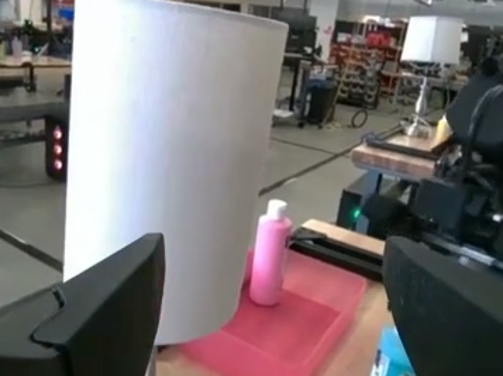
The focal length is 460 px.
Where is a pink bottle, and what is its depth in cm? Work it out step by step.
Pixel: (275, 224)
Endpoints: (262, 305), (278, 200)
Size in pixels = √((278 - 262)² + (305 - 200)²) = 106 px
Actual size ≈ 17.0 cm
Distance from the camera = focal length · actual size / size in pixels = 460 · 17.0 / 106 = 73.8 cm
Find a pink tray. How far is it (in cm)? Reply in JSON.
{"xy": [296, 323], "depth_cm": 68.2}
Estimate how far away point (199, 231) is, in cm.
32.8
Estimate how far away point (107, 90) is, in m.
0.297
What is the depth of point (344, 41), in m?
5.590
